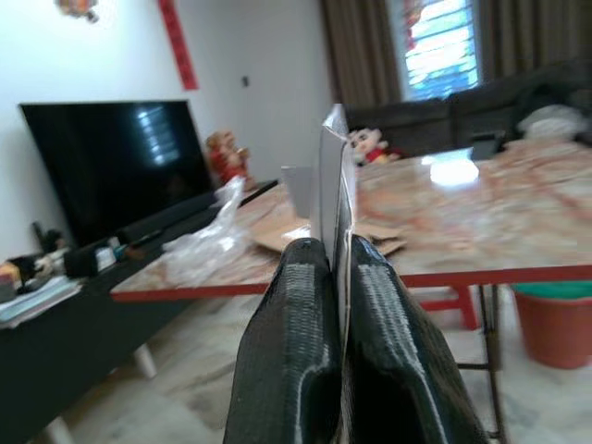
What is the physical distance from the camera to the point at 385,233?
0.545m

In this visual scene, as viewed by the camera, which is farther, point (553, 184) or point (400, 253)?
point (553, 184)

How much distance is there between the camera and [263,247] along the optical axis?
0.607 meters

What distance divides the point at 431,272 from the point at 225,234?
0.345 metres

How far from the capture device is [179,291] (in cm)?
52.5

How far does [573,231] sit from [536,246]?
0.057 metres

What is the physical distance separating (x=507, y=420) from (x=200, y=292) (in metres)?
0.923

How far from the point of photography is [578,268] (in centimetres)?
36.2

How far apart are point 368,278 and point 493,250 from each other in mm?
424

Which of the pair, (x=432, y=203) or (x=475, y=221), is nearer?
(x=475, y=221)

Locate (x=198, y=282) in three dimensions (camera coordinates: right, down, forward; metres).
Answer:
(-0.143, 0.085, 0.535)

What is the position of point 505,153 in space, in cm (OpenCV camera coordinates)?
(50.7, -17.2, 91.1)

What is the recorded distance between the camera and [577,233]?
42.7cm

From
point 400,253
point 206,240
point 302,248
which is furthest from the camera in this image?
point 206,240

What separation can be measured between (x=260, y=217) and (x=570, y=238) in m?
0.582

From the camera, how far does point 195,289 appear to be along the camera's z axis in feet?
1.699

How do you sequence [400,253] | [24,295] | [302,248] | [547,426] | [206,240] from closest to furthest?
[302,248] → [400,253] → [206,240] → [547,426] → [24,295]

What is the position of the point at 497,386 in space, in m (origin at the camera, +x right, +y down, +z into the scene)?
(0.427, 0.350, 0.800)

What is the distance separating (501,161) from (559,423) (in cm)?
67.4

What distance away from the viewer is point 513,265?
390 mm

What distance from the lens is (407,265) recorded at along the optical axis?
0.448m

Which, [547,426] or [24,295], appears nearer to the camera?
[547,426]

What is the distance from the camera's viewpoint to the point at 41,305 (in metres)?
1.043
